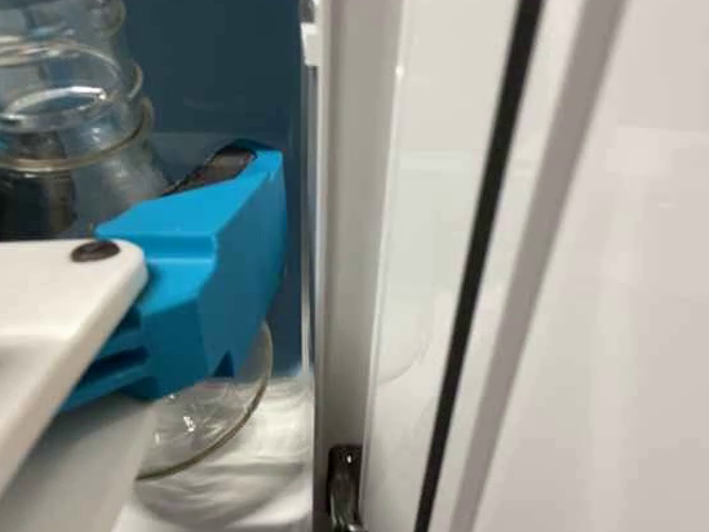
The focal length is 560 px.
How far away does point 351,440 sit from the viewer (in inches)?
6.49

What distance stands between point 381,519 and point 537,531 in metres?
0.060

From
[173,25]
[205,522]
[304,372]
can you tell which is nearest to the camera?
[205,522]

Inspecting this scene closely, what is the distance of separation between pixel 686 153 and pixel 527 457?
0.201ft

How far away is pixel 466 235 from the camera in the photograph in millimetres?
95

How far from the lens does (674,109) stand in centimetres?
6.5

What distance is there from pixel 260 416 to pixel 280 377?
0.023m

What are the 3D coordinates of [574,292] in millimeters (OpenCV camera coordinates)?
(33, 4, 84)

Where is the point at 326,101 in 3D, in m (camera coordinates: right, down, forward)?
(-0.006, -0.032, 0.111)

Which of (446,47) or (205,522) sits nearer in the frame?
(446,47)

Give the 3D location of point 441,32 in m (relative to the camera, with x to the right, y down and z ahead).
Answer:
(0.014, -0.037, 0.091)

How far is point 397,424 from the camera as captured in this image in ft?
0.444

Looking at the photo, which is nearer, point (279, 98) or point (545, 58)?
point (545, 58)

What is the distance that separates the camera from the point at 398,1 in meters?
0.101

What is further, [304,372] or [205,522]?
[304,372]

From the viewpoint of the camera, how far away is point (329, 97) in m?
0.112

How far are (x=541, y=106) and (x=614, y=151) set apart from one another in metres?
0.011

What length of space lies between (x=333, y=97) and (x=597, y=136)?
0.054 meters

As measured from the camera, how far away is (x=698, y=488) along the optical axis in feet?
0.243

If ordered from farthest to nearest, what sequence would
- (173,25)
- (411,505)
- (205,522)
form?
(173,25) → (205,522) → (411,505)

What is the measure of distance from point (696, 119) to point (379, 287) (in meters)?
0.076

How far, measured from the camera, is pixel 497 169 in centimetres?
8.5

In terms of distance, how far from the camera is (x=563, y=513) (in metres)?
0.098
